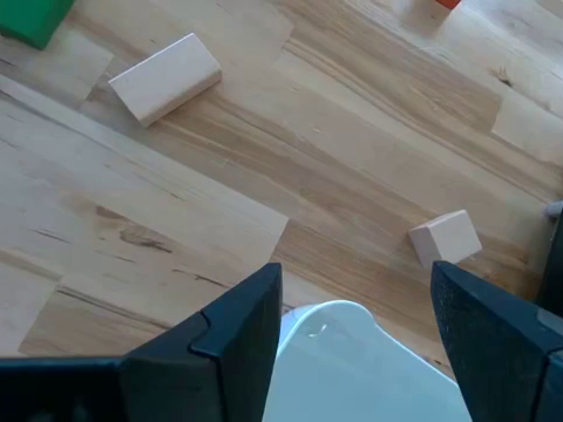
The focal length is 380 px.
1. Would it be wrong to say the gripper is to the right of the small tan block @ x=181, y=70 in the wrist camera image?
no
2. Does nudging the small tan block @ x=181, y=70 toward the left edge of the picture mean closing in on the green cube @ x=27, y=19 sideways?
yes
